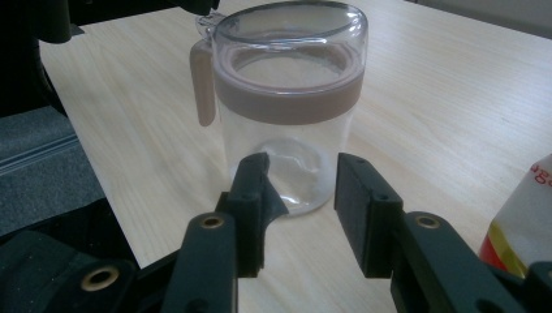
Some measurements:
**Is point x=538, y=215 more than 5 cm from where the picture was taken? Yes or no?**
yes

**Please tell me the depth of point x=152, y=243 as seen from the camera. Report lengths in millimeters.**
172 mm

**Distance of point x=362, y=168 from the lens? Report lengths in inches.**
3.6 in

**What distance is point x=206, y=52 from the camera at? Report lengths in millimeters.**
166 mm

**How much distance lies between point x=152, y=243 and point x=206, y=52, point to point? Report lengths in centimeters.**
11.9 cm

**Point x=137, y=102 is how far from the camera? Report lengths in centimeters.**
28.3 cm

